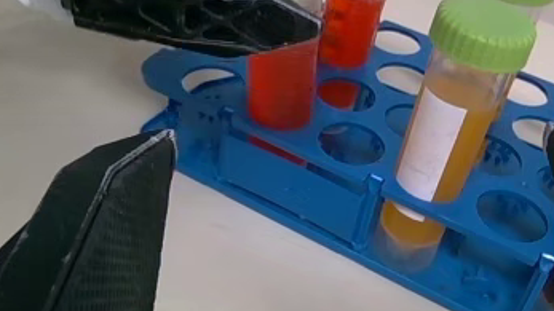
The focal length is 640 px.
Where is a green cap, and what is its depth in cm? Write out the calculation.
Pixel: (481, 32)
Edge pixels: (434, 17), (531, 49)
Size in pixels = sqrt((531 - 434)^2 + (49 - 17)^2) = 102 px
Real size: about 3.2 cm
Distance from the camera = focal length * real size / size in pixels = 640 * 3.2 / 102 = 20.1 cm
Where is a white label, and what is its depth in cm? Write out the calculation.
Pixel: (439, 120)
Edge pixels: (407, 137), (450, 154)
Size in pixels = sqrt((450 - 407)^2 + (154 - 137)^2) = 46 px
Real size: about 1.6 cm
Distance from the camera = focal length * real size / size in pixels = 640 * 1.6 / 46 = 22.3 cm
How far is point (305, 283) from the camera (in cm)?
26.0
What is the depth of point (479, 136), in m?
0.22
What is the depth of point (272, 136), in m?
0.25
